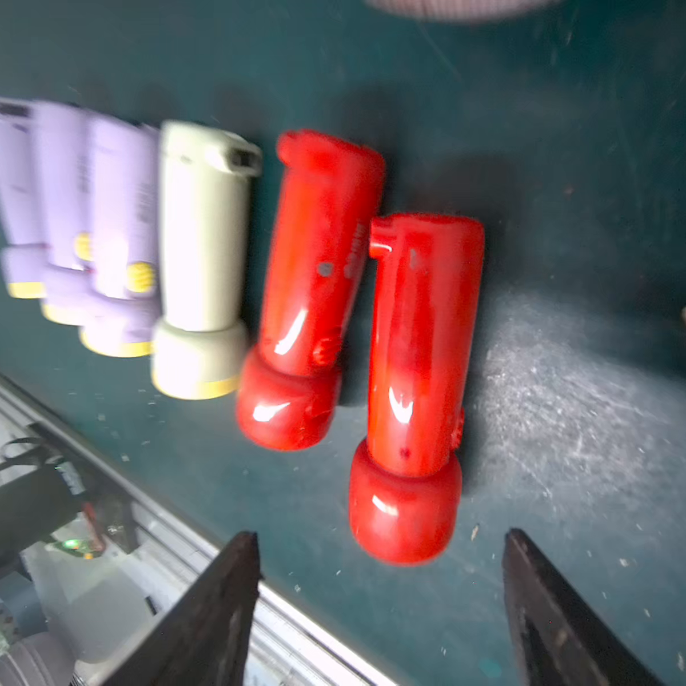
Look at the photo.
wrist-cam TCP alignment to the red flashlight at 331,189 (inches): 0.6 left / 2.7 up
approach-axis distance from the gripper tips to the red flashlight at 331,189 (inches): 3.2
